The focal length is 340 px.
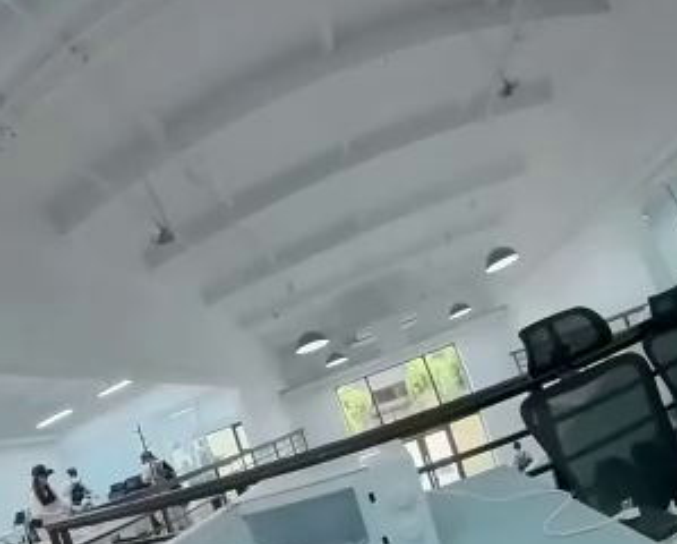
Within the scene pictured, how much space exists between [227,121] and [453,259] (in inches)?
185.42

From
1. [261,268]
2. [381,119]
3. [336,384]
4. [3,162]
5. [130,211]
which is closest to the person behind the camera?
[3,162]

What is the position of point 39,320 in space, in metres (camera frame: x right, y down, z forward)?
(-2.586, 0.248, 2.332)

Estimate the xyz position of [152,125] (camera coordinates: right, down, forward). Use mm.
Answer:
(-1378, -1229, 2518)

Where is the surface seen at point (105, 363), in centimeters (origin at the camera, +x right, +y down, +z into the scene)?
(-233.9, 80.2, 287.5)

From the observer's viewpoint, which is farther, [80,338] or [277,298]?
[277,298]

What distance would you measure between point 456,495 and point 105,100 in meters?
3.068

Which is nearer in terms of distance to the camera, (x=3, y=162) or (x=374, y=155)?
(x=3, y=162)

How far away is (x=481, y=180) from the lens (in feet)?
17.144

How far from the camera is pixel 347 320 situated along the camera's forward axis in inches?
245.28

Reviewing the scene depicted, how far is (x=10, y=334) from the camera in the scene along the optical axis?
1.981 meters

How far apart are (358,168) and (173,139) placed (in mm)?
2224

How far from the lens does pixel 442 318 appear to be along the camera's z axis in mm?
6250

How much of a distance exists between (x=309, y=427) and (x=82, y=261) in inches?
168.00

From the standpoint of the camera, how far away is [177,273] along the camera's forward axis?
172.42 inches

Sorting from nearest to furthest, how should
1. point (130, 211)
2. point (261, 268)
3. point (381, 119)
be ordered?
point (130, 211), point (381, 119), point (261, 268)

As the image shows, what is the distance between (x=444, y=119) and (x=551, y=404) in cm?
382.3

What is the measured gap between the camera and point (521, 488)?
79.5cm

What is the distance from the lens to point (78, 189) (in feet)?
8.528

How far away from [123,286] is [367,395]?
4.188m

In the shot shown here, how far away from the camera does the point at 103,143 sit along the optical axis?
2421 millimetres

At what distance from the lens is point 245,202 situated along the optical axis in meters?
4.004

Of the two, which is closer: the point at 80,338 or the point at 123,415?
the point at 80,338
